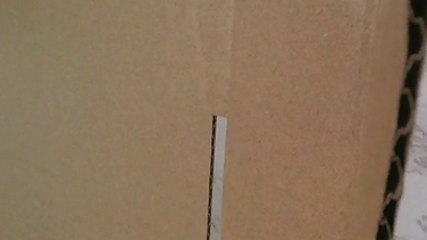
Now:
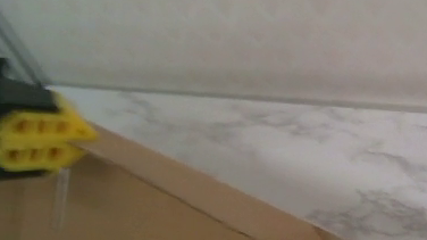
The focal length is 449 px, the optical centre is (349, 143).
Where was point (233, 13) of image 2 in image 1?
out of view
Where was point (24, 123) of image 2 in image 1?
out of view
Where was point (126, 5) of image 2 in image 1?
out of view
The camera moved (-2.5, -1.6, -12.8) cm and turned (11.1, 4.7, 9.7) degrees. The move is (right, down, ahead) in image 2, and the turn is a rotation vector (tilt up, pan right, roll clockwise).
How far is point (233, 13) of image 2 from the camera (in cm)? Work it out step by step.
Match in image 1: out of view, so can't triangulate
Depth by eye ≈ 54.4 cm
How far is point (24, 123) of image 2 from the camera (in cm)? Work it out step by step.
Match in image 1: out of view, so can't triangulate
Depth by eye ≈ 28.1 cm
